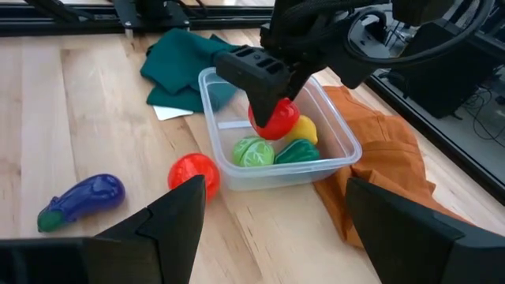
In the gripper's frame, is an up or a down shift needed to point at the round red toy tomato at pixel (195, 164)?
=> Down.
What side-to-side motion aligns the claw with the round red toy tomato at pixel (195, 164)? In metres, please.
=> Left 0.068 metres.
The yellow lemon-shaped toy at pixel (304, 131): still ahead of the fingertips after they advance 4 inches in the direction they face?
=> Yes.
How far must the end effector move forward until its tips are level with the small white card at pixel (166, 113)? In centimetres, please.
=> 25.6 centimetres.
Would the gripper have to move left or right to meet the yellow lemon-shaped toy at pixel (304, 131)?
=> Right.
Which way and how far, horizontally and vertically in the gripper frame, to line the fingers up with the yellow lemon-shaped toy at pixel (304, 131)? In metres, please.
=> Right 0.059 metres and down 0.046 metres.
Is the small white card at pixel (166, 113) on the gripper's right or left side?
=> Left.
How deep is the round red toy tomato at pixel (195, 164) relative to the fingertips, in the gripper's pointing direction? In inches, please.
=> 5.7 inches.
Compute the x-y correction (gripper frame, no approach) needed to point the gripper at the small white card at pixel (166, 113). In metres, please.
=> Left 0.129 metres and down 0.029 metres.
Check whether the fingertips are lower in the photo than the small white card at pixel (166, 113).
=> Yes.
